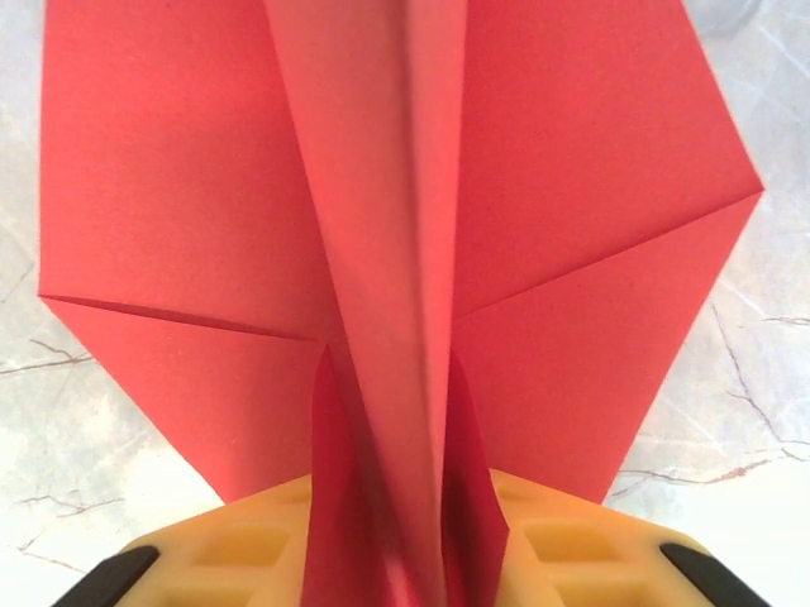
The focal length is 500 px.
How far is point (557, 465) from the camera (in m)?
0.09
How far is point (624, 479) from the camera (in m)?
0.10
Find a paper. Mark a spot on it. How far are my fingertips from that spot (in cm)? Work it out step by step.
Where the fingertips would meet: pixel (406, 492), depth ~ 9.3 cm
Paper: pixel (308, 199), depth ~ 8.3 cm
Ahead = object depth - fingertip depth = 8.3 - 9.3 = -1.0 cm
Right of the fingertips ~ -1.7 cm
Down from the fingertips ~ -5.3 cm
Distance = sqrt(ahead**2 + right**2 + down**2) = sqrt((-1.0)**2 + (-1.7)**2 + (-5.3)**2) = 5.7 cm
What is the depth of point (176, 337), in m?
0.09
